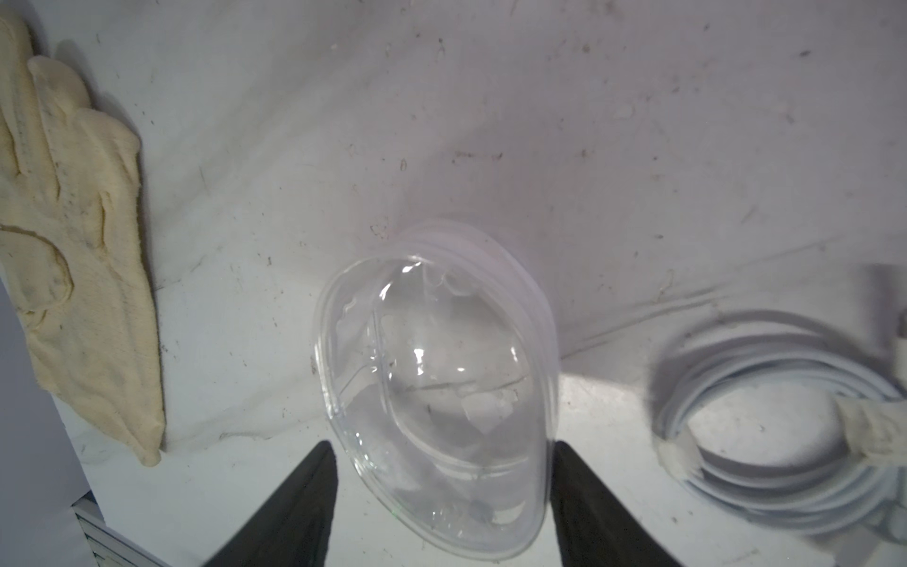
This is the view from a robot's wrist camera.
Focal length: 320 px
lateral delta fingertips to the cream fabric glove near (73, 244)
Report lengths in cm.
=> 21.5 cm to the left.
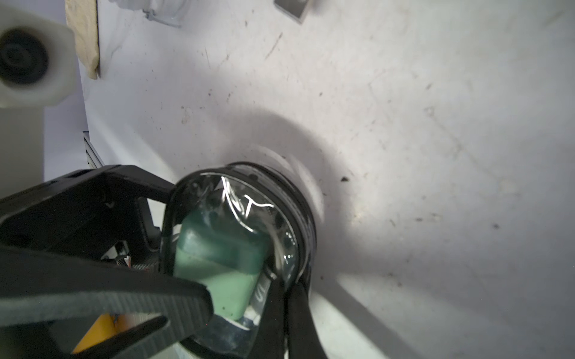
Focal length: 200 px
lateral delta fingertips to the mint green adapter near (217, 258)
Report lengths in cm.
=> 3.0 cm to the left.
